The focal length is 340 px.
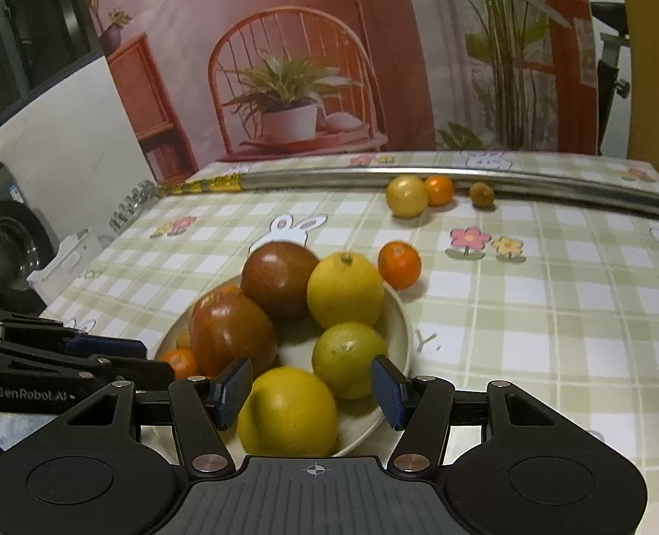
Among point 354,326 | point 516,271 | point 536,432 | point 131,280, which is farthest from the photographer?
point 131,280

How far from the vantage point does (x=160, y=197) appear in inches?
25.08

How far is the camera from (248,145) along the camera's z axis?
32.44 inches

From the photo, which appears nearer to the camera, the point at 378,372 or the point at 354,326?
the point at 378,372

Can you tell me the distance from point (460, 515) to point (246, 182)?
0.530 metres

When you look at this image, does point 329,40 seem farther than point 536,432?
Yes

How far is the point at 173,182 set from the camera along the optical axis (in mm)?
947

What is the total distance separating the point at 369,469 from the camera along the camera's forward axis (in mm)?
53

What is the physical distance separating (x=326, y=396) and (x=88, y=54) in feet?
5.229

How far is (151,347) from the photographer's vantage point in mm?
288

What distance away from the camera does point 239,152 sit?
84.2 centimetres

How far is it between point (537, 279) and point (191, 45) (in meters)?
0.854

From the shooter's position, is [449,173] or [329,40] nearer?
[449,173]

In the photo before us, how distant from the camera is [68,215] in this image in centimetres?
121.0

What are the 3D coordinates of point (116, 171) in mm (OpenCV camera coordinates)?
(-891, -419, 1213)

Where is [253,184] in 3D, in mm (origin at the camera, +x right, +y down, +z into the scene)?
(-116, -130, 514)

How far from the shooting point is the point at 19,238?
102.2cm

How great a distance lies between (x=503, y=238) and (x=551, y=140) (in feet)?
1.559

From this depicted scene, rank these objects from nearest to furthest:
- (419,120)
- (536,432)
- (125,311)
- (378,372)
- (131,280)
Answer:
(536,432)
(378,372)
(125,311)
(131,280)
(419,120)

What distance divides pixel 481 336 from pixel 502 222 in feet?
0.505

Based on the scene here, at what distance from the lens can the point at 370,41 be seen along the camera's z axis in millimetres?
585

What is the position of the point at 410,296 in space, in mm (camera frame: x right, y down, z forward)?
(65, 23, 273)

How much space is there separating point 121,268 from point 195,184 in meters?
0.218
